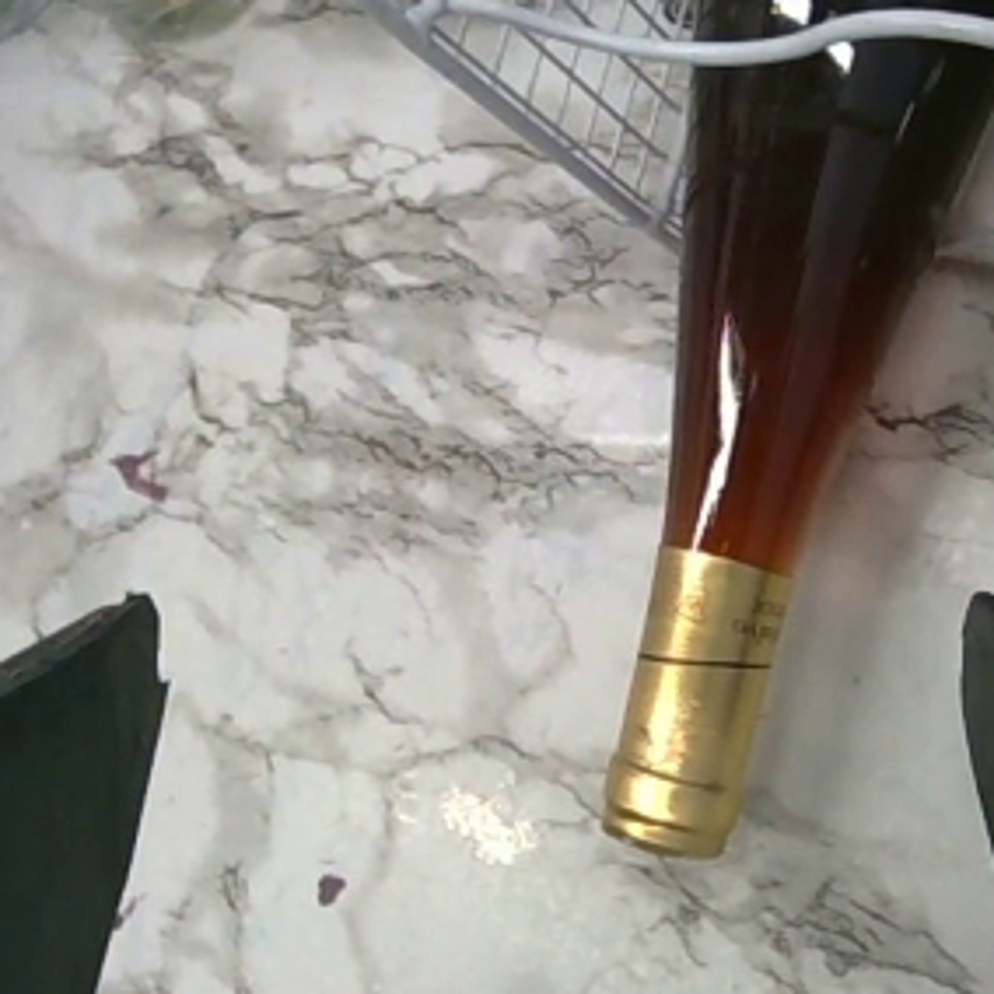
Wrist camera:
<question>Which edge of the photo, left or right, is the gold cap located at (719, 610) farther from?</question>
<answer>left</answer>
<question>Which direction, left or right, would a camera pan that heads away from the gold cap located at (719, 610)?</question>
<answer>left</answer>
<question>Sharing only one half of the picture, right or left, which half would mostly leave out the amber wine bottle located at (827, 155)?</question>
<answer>left</answer>
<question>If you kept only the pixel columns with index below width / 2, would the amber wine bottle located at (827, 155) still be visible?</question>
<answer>no</answer>
